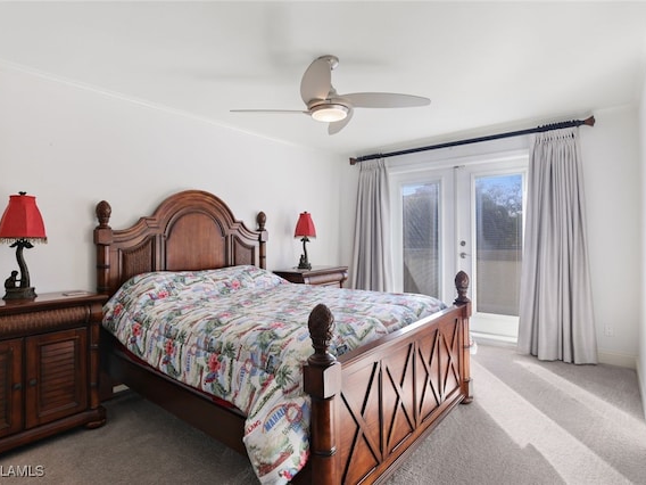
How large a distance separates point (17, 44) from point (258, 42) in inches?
59.1

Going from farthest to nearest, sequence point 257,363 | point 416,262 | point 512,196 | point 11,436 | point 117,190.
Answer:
point 416,262
point 512,196
point 117,190
point 11,436
point 257,363

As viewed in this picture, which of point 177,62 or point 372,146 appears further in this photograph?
point 372,146

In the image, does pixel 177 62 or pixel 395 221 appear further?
pixel 395 221

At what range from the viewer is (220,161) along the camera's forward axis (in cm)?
385

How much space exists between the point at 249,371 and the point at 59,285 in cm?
195

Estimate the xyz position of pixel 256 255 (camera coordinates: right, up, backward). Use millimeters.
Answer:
(-748, -148, -4164)

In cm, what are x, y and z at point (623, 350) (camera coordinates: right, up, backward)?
(281, -100, -337)

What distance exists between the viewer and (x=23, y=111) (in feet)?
8.57

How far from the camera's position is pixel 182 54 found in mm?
2419

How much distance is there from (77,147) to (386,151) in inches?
138

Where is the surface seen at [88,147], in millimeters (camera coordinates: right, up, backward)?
(-1838, 744, -2913)

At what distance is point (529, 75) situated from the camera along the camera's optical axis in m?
2.72

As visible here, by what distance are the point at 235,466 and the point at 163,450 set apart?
1.66 feet

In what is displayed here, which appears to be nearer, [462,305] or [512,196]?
[462,305]

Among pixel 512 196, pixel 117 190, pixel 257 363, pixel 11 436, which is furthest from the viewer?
pixel 512 196

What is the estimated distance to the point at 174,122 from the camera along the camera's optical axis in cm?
347

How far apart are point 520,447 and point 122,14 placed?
3.29 m

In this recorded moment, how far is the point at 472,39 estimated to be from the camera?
87.2 inches

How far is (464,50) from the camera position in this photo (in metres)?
2.35

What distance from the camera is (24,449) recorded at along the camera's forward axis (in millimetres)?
2230

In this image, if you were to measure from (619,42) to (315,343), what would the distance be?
263 centimetres

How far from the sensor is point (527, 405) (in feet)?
8.63
